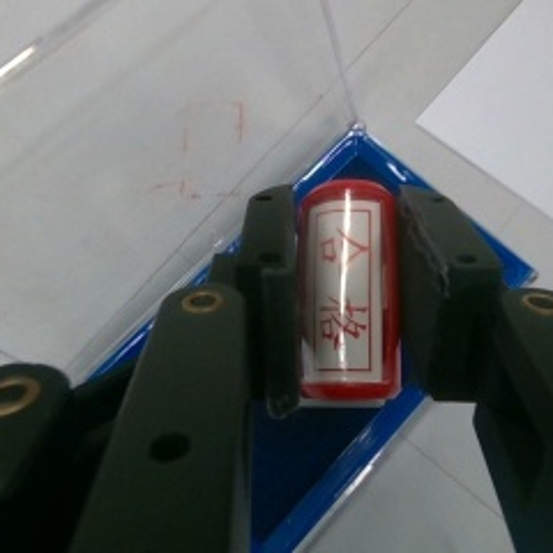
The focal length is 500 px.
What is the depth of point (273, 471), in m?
0.155
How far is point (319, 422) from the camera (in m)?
0.159
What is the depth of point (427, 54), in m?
0.216
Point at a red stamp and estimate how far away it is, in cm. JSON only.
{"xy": [349, 302], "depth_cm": 10.3}
